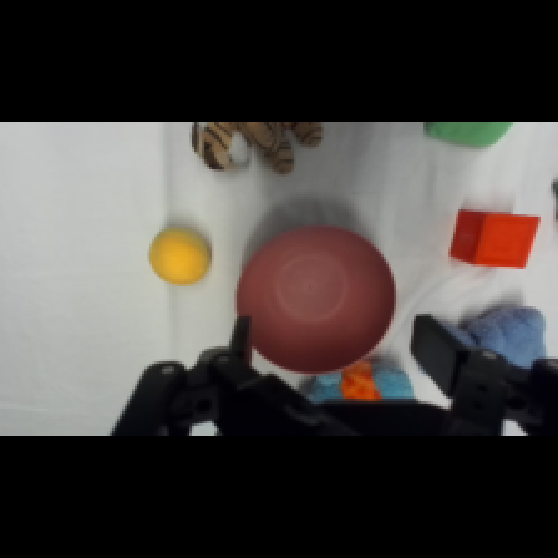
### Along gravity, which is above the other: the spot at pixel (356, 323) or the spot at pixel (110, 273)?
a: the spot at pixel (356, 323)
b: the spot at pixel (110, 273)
a: the spot at pixel (356, 323)

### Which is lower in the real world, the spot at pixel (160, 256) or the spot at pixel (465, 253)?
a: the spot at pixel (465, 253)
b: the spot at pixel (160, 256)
a: the spot at pixel (465, 253)

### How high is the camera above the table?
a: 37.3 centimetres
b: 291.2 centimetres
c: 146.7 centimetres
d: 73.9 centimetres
a: 37.3 centimetres

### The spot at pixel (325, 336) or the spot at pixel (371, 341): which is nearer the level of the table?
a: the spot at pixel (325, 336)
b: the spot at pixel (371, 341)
a: the spot at pixel (325, 336)

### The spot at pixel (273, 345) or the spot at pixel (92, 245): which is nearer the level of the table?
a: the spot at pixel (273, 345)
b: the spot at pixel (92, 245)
b: the spot at pixel (92, 245)

